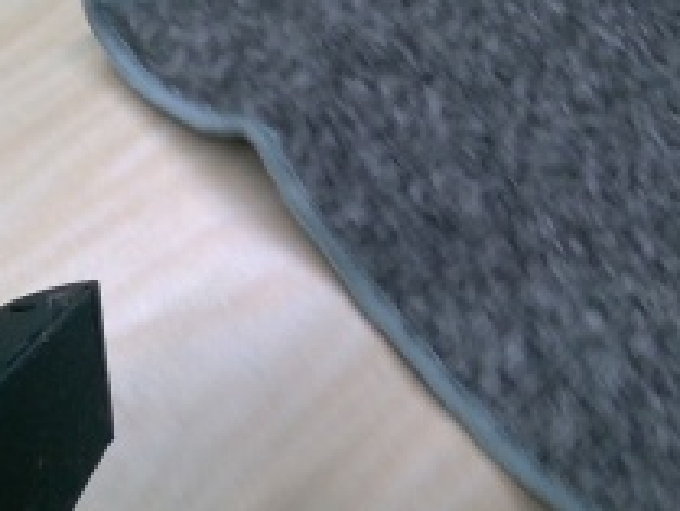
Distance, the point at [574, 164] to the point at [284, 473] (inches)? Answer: 3.9 in
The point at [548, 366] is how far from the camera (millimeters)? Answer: 145 mm
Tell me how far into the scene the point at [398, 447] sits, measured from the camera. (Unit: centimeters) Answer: 13.7 cm
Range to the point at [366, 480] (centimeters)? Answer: 13.4 cm
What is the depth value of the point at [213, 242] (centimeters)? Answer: 15.9 cm
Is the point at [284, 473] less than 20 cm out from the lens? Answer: yep
